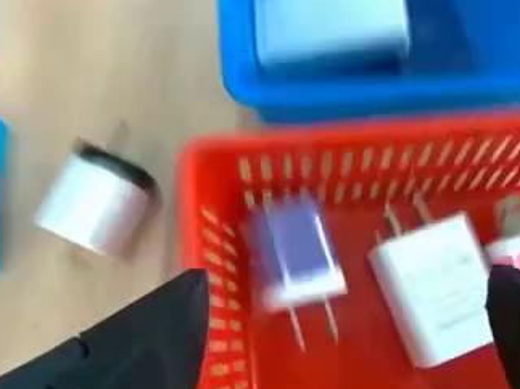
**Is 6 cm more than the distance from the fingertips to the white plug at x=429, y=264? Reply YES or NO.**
NO

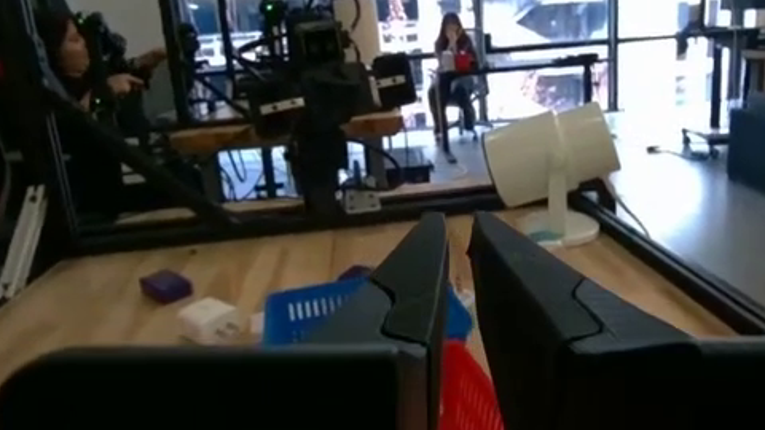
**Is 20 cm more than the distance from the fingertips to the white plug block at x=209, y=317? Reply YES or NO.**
NO

